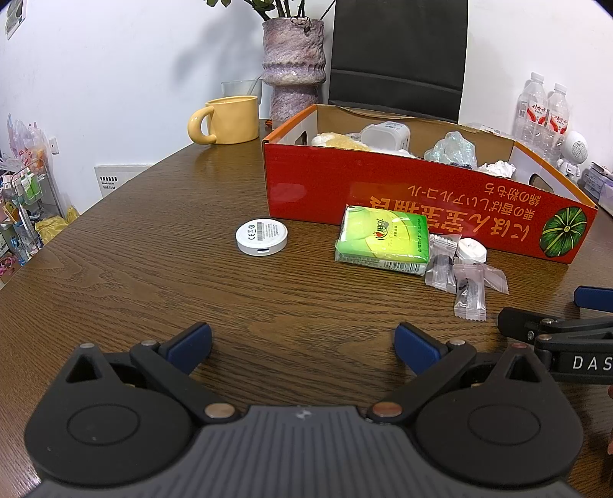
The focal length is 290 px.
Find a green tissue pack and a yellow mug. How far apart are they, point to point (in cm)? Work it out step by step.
Green tissue pack: at (384, 239), depth ≈ 19.6 cm
Yellow mug: at (233, 120), depth ≈ 43.4 cm
Difference in the image plane ≈ 28.1 cm
Depth difference = 43.4 - 19.6 = 23.8 cm
Total distance = √(difference in the image plane² + depth difference²) = √(28.1² + 23.8²) = 36.8 cm
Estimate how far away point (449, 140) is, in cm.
30.3
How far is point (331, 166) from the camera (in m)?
0.212
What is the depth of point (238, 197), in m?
0.294
